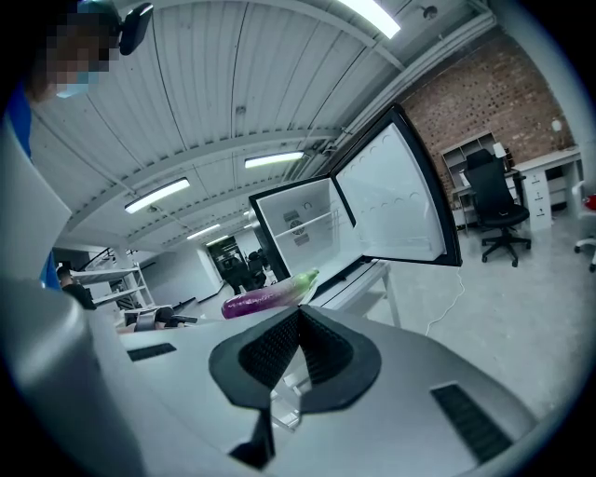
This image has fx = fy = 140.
point (351, 230) behind the eggplant at pixel (266, 296) (depth) ... 0.479 m
point (413, 323) camera distance ... 0.876 m
point (339, 149) vs point (272, 237) farther ... point (339, 149)
depth of point (377, 142) ... 0.340 m
distance from camera to point (274, 133) ... 2.188 m
point (242, 120) range from camera ... 1.636 m
direct distance point (272, 237)–the eggplant at pixel (266, 296) ... 0.348 m
line length point (339, 149) to point (377, 142) ... 3.505 m
